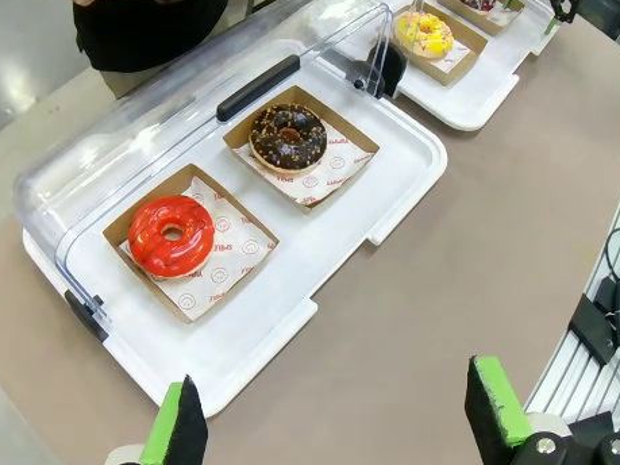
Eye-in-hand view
The person at pixel (135, 34) has a depth from the camera of 76.5 centimeters.
The point at (343, 29) has a depth from the camera of 46.1 centimeters.
The point at (24, 330) has a depth from the camera of 45.9 centimeters.
The point at (499, 249) has a depth from the camera of 58.1 centimeters.
